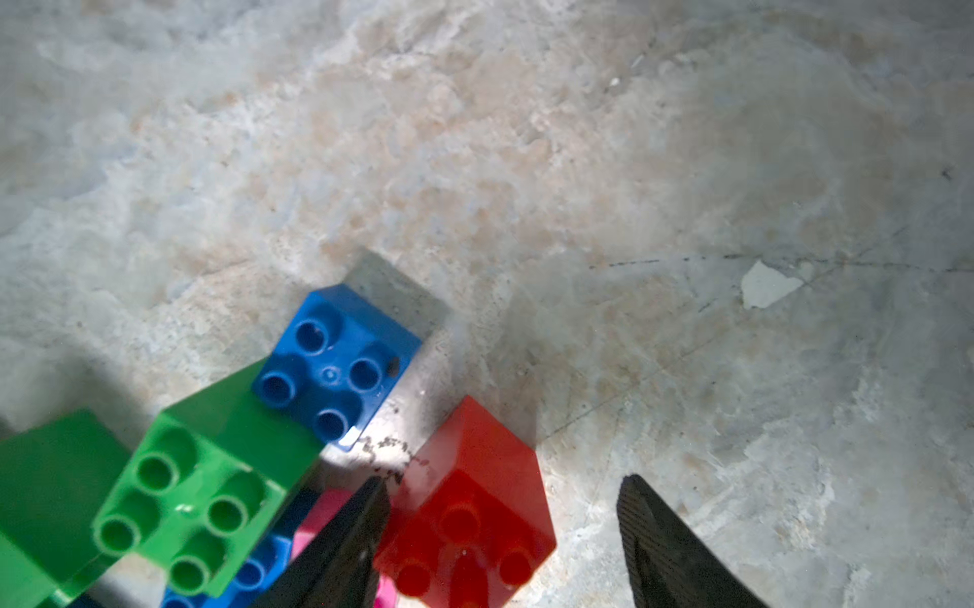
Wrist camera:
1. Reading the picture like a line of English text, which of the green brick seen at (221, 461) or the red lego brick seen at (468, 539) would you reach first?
The green brick
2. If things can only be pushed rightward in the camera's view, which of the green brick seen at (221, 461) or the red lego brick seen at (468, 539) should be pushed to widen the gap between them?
The red lego brick
